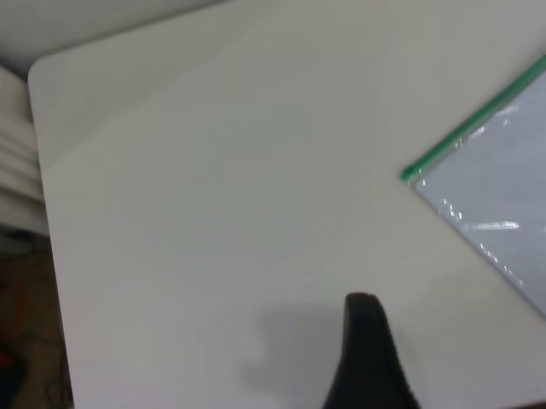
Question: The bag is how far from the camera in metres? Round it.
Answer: 0.60 m

